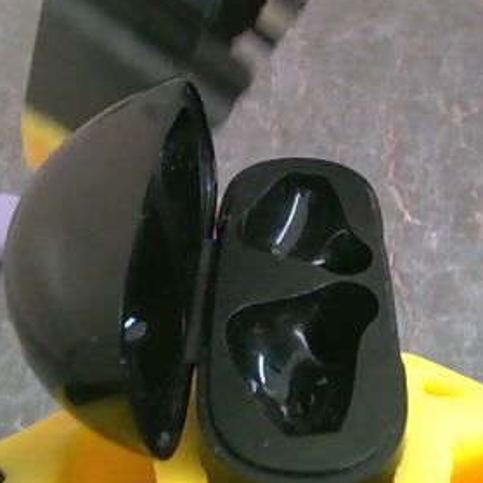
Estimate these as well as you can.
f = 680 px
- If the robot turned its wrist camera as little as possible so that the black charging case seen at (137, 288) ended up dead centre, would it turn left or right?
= left
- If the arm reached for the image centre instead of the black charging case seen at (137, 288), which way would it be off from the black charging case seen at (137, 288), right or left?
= right
